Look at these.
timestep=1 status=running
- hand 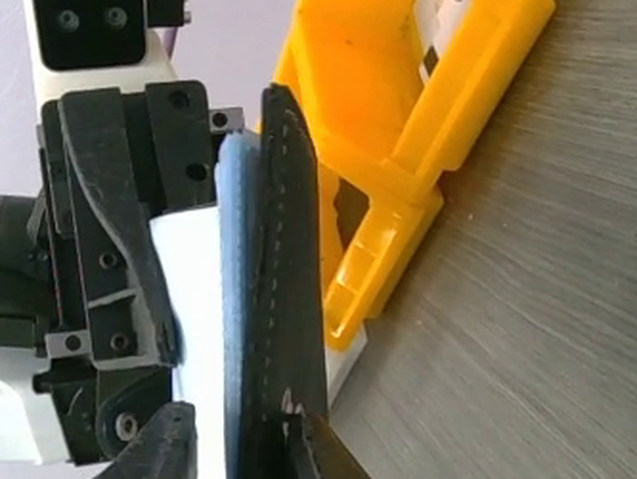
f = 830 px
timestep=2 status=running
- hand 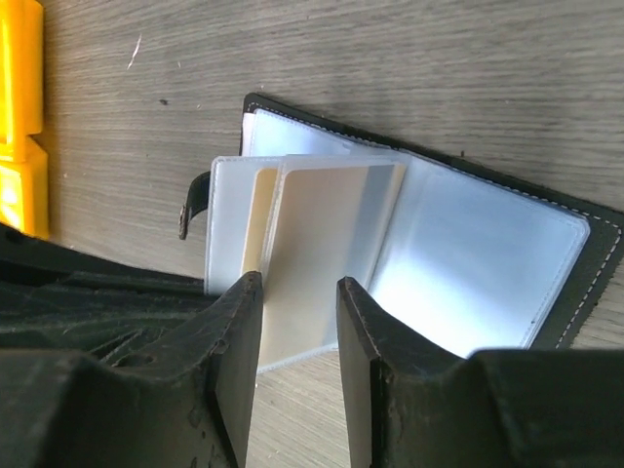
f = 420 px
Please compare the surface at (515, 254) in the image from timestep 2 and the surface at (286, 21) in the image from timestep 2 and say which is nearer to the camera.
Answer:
The surface at (515, 254) in the image from timestep 2, by the look of it.
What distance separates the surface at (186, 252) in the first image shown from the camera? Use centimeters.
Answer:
About 25.3 centimetres.
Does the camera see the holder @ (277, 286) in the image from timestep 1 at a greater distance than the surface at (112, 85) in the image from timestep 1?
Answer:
Nope
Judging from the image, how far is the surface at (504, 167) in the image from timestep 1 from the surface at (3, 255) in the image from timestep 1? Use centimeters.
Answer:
Approximately 24.5 centimetres.
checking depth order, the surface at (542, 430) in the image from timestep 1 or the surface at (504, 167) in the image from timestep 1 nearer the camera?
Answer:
The surface at (542, 430) in the image from timestep 1.
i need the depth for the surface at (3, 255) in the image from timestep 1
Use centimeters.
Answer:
Estimated at 36.2 centimetres.
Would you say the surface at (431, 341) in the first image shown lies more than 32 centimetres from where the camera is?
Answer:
Yep
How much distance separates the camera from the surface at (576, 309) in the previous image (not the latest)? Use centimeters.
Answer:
About 35.1 centimetres.
